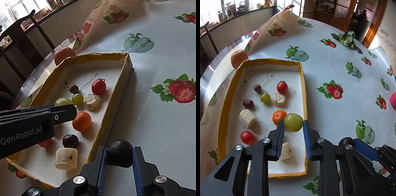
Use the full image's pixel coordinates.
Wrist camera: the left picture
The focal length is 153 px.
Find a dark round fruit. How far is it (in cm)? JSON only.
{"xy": [120, 153], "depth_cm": 11.8}
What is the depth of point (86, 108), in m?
0.299
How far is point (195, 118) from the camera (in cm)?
21.9
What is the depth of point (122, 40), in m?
0.413
